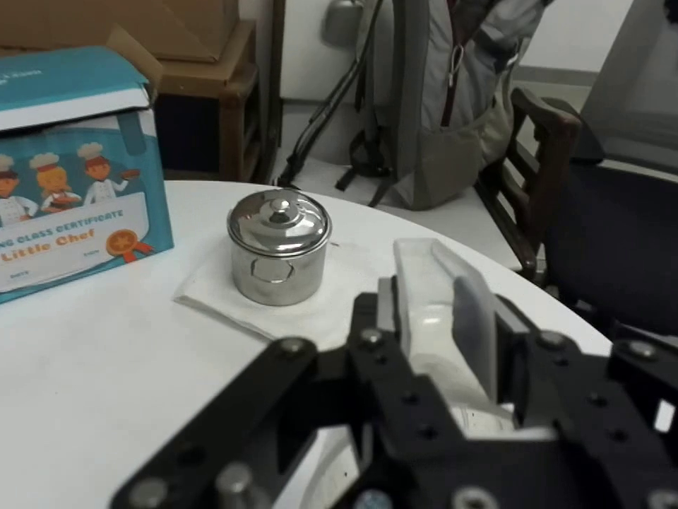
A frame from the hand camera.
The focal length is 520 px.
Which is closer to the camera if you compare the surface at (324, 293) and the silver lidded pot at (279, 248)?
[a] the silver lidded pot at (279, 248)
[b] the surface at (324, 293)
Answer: a
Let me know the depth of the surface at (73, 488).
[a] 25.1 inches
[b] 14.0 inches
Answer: b
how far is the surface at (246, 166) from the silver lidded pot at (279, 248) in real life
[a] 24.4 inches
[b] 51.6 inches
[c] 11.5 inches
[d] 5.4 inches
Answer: a
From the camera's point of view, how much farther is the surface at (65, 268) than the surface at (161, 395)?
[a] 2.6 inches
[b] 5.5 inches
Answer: a
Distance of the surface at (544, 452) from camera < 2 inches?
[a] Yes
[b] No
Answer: b
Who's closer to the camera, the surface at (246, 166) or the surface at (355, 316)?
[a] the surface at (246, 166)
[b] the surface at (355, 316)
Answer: b
